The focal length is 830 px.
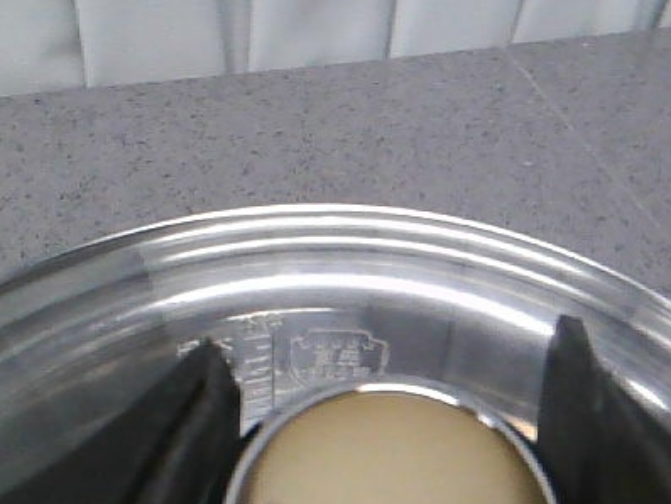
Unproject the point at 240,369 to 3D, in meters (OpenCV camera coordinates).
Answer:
(-0.024, 0.030, 0.217)

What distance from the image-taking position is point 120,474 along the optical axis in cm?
8.4

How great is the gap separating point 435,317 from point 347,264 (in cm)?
2.7

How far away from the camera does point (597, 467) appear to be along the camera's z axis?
0.098 metres

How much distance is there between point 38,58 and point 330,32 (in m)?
0.171

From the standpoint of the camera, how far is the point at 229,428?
0.374ft

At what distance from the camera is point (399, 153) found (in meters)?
0.472

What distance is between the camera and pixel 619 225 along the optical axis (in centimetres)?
43.7

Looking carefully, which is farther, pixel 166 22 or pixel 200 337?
pixel 166 22

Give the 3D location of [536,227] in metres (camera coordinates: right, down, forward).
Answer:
(0.107, -0.013, 0.433)

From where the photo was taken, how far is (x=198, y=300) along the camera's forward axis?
0.212 m

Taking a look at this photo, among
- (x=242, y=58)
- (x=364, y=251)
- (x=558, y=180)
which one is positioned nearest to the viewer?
(x=364, y=251)

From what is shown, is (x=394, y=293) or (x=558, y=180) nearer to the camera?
(x=394, y=293)

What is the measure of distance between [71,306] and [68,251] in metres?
0.015

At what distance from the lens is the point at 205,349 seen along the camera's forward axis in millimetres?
115

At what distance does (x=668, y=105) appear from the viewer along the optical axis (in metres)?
0.531

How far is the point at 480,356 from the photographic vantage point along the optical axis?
0.710 ft

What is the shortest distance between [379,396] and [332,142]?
0.376 m

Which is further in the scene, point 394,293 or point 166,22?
point 166,22

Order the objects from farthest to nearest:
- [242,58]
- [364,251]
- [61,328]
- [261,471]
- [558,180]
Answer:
[242,58], [558,180], [364,251], [61,328], [261,471]

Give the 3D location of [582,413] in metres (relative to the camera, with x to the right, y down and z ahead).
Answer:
(0.032, 0.021, 0.105)

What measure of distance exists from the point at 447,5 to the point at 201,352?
464 millimetres

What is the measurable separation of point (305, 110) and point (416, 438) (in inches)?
16.05
